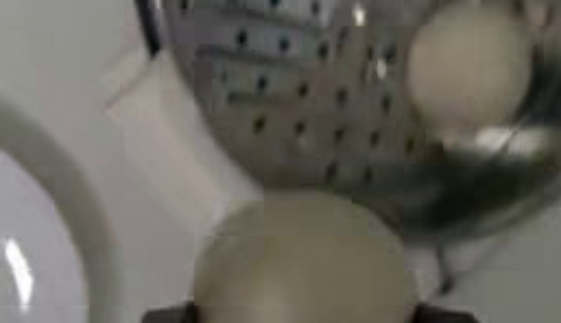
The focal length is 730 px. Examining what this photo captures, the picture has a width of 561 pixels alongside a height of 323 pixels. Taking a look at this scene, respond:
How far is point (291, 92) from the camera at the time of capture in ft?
1.353

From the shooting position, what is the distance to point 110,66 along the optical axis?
51.9cm

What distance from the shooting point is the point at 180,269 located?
0.570 m

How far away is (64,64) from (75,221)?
116mm

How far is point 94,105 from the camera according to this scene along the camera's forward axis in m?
0.523

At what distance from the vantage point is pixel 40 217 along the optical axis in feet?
1.654

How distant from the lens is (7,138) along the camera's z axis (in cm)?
50.7

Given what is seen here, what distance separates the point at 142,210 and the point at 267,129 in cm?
17.8

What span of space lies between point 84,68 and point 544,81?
1.018 feet

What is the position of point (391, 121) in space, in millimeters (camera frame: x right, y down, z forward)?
(67, -24, 437)

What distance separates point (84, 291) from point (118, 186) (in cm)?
8.0

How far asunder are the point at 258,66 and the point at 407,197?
0.114m

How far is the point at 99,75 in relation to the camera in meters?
0.519

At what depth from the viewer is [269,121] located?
41.1cm

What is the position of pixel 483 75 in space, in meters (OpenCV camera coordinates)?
(0.114, -0.048, 0.409)

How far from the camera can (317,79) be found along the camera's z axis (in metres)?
0.416

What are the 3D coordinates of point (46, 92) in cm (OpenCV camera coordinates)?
(-16.6, -4.9, 51.0)

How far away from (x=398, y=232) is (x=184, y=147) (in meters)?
0.124
